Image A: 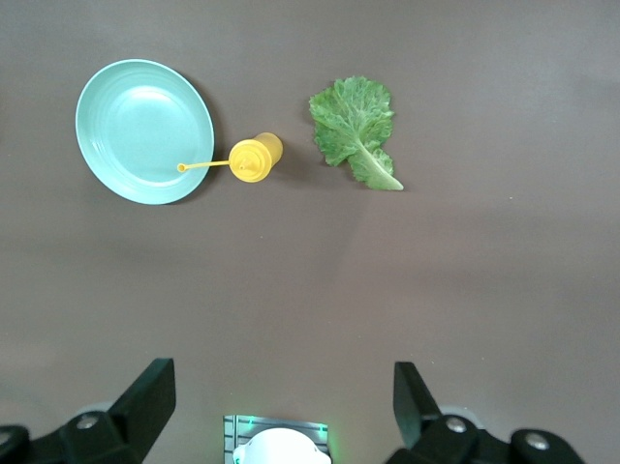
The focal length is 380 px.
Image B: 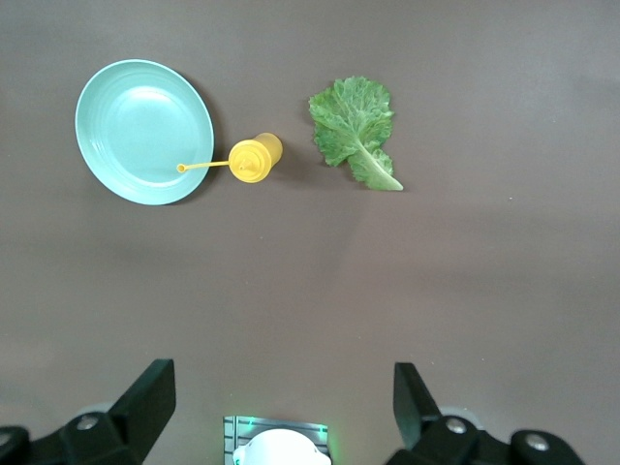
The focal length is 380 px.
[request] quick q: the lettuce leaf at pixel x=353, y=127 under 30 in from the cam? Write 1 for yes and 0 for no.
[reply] 1
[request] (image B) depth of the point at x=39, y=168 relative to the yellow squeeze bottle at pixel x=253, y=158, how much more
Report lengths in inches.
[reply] about 6.7 in
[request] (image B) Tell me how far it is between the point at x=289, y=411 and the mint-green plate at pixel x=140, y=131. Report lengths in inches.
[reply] about 21.5 in
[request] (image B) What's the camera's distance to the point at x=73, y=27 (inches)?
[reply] about 20.1 in
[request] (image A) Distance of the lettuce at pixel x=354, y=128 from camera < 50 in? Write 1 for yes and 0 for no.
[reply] 1
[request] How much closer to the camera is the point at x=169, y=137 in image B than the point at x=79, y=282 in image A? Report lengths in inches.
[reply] 3.4 in
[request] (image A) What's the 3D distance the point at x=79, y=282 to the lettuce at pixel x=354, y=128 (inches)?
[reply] about 20.5 in
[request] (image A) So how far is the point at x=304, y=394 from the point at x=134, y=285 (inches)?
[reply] about 14.0 in
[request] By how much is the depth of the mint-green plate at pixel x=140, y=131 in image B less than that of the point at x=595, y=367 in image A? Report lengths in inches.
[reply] 3.6 in
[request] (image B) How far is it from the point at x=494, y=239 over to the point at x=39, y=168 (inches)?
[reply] about 28.0 in
